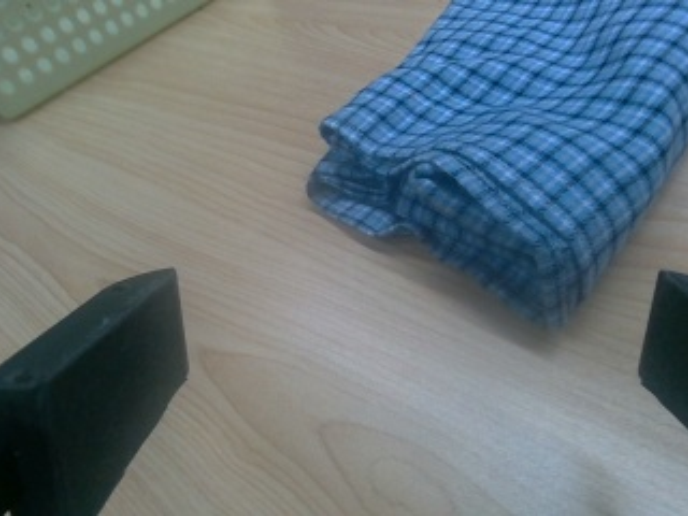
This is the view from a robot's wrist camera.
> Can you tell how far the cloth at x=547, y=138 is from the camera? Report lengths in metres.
0.144 metres
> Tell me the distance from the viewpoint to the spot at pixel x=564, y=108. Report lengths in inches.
6.5 inches
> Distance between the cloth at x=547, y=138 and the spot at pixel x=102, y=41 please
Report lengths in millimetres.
367 millimetres
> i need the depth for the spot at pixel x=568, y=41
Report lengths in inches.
7.8 inches
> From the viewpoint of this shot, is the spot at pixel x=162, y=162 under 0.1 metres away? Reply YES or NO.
NO
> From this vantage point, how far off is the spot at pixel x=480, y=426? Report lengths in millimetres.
133 millimetres
